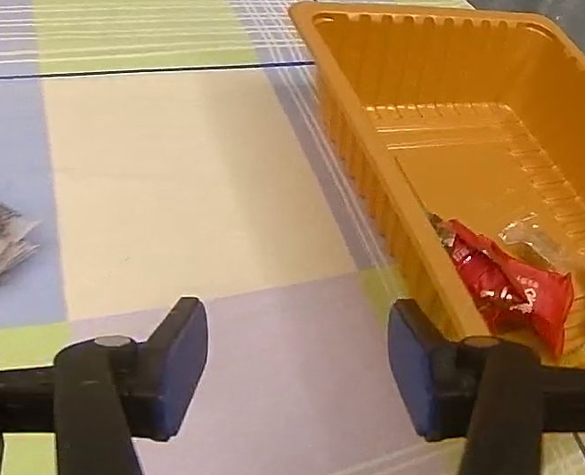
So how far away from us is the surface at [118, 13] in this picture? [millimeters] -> 445 mm
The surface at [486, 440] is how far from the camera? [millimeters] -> 76 mm
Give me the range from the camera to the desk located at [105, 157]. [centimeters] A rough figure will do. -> 36 cm
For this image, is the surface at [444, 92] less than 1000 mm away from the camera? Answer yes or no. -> Yes
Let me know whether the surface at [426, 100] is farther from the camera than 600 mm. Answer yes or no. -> No
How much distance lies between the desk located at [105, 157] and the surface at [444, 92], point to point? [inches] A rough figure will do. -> 9 in
